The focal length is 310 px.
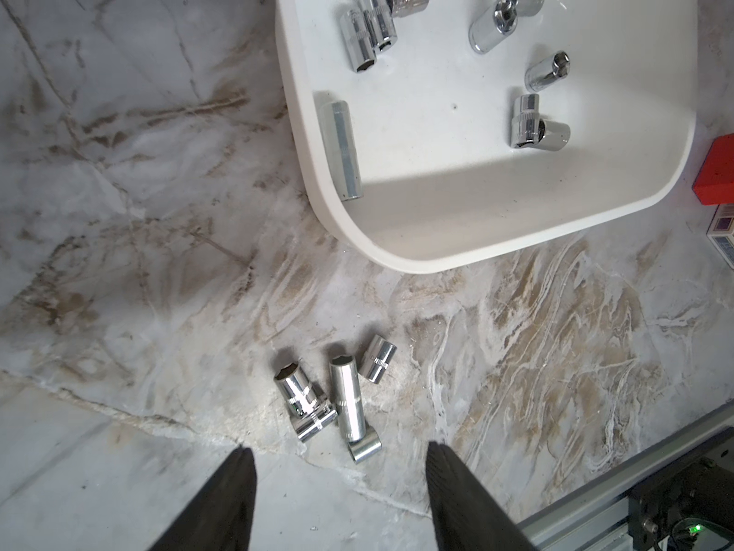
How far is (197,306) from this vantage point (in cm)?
15.8

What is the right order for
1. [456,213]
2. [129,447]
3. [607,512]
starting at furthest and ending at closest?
1. [607,512]
2. [456,213]
3. [129,447]

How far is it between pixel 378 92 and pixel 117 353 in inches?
7.70

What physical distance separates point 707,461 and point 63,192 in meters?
0.605

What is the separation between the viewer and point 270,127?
6.60 inches

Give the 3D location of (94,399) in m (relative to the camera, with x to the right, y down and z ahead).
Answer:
(-0.137, 0.058, 0.142)

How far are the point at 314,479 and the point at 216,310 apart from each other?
11.9cm

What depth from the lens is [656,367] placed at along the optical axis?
335mm

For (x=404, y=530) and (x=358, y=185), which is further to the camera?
(x=404, y=530)

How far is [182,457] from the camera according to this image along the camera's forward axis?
160 mm

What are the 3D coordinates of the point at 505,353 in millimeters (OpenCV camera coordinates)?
(107, 58, 251)

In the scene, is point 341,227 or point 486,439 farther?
point 486,439

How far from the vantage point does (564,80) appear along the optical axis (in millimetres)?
249

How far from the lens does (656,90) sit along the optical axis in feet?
0.700

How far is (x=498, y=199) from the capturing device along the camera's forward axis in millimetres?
232

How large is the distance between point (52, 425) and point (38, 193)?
4.06 inches

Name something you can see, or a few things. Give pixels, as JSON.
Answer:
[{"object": "red block", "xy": [727, 169]}]

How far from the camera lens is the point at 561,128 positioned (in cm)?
23.1
